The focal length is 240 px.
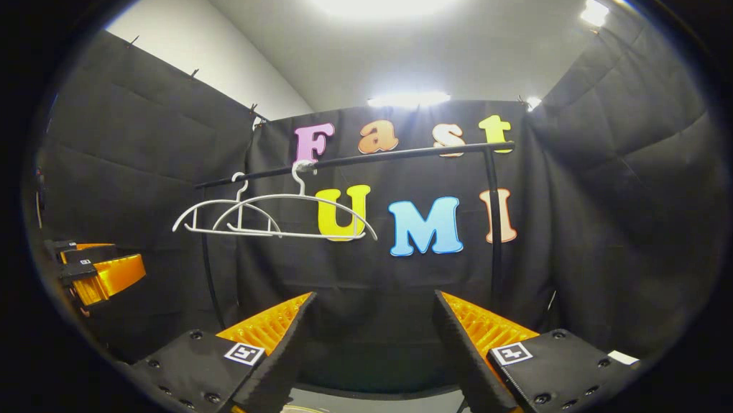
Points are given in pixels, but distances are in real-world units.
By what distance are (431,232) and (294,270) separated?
683 millimetres

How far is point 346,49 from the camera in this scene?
206.9 cm

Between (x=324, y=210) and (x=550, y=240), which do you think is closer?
(x=550, y=240)

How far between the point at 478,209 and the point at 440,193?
208 mm

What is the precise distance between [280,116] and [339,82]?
3.099 ft

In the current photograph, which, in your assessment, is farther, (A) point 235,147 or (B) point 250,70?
(B) point 250,70

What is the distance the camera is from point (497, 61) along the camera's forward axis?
190.1cm

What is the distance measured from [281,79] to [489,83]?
9.320 feet

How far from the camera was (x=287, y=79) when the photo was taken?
8.512 ft

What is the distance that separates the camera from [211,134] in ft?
3.426

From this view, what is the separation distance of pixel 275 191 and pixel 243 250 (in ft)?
1.408

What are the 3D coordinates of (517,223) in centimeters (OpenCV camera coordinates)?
(69.1, 9.6, 89.0)

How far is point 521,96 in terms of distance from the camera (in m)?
1.106

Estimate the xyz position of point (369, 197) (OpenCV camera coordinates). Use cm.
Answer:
(1.2, -5.0, 113.5)

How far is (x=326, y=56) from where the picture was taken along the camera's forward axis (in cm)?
218.3

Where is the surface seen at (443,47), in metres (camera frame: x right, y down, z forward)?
(0.861, -2.057, 1.912)

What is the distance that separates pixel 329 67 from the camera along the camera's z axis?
237.9 centimetres

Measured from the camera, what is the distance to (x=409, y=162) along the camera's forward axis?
1.144 m

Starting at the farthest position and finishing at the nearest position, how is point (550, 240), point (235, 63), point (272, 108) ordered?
point (272, 108)
point (235, 63)
point (550, 240)

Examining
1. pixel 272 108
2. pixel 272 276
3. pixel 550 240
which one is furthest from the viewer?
pixel 272 108

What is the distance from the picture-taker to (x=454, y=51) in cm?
193.1

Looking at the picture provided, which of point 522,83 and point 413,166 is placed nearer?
point 413,166

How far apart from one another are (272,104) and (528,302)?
3167 mm
